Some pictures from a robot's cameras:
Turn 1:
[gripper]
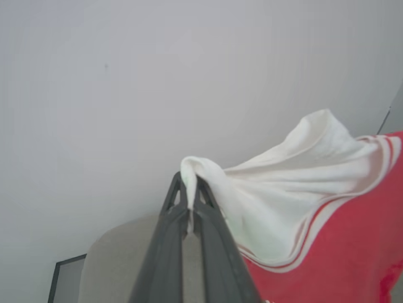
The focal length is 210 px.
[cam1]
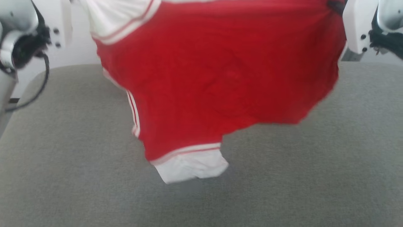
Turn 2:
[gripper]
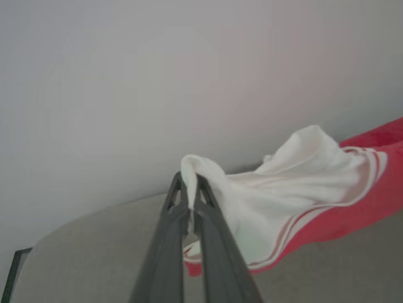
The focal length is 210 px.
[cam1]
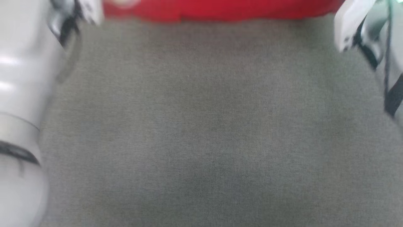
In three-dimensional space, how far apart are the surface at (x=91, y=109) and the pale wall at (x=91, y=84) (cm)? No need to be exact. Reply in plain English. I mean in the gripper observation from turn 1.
Estimated: 6 centimetres.

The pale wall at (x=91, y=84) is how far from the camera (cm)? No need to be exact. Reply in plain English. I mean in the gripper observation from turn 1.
I'd say 38 centimetres.

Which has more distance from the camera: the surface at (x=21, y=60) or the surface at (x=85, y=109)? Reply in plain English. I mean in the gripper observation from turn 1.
Probably the surface at (x=85, y=109).

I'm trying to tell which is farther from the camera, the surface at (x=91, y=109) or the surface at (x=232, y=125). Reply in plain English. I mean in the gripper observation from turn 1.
That's the surface at (x=232, y=125).

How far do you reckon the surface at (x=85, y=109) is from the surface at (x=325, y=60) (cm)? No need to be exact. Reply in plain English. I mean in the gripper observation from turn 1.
About 53 centimetres apart.

